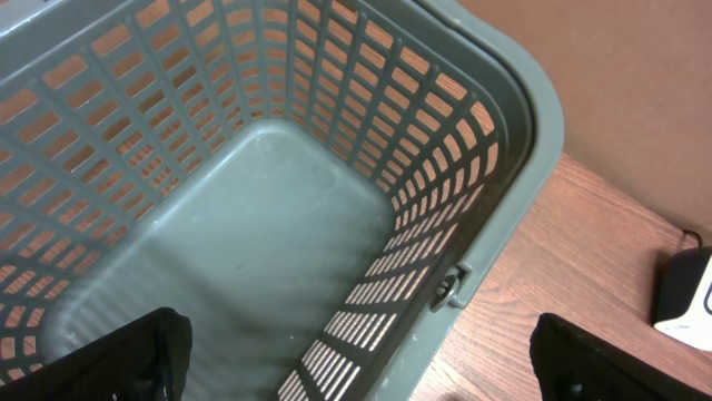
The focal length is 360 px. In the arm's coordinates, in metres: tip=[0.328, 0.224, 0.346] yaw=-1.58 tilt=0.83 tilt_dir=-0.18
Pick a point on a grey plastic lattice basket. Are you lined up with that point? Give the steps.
Grey plastic lattice basket: at (273, 154)
Where the gripper would land if lowered vertically: (303, 335)
Gap right in the picture ~ -0.051 m
Gap up in the picture ~ 0.221 m
Picture right, in the arm's axes = (cos(yaw), sin(yaw)) = (cos(-1.58), sin(-1.58)) = (-0.009, -1.000)
Picture up, in the arm's axes = (-sin(yaw), cos(yaw)) = (1.000, -0.009)
Move = gap right * picture right + gap up * picture up = -0.051 * (-0.009, -1.000) + 0.221 * (1.000, -0.009) = (0.221, 0.049) m
Target = tip + move = (0.328, 0.224) + (0.221, 0.049) = (0.549, 0.273) m
Length of the move = sqrt(0.221**2 + 0.049**2) = 0.226 m
Lined up (within 0.02 m)? 0.226 >= 0.02, so no
